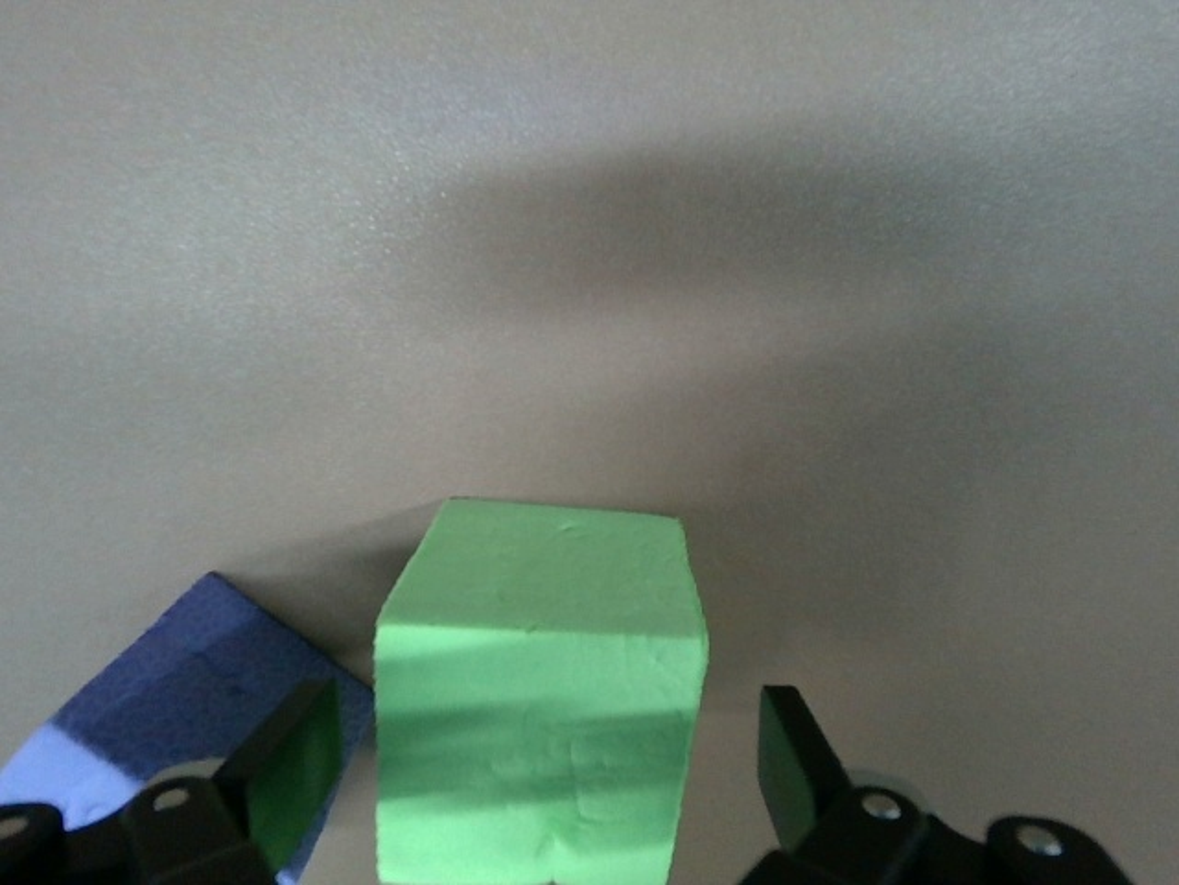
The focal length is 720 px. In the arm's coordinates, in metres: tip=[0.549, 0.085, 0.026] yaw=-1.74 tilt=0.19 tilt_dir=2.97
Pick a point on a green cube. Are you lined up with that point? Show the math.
Green cube: pixel (542, 692)
Spot straight below the gripper: (550, 720)
Gap right in the picture ≈ 0.001 m
Gap up in the picture ≈ 0.026 m
Picture right, in the arm's axes = (cos(yaw), sin(yaw)) = (cos(-1.74), sin(-1.74)) = (-0.168, -0.986)
Picture up, in the arm's axes = (-sin(yaw), cos(yaw)) = (0.986, -0.168)
Move = gap right · picture right + gap up · picture up = 0.001 · (-0.168, -0.986) + 0.026 · (0.986, -0.168) = (0.025, -0.005) m
Goal = tip + move = (0.549, 0.085) + (0.025, -0.005) = (0.574, 0.080) m
Distance to move = √(0.025² + (-0.005)²) = 0.025 m
Lined up (within 0.02 m)? 0.025 ≥ 0.02, so no
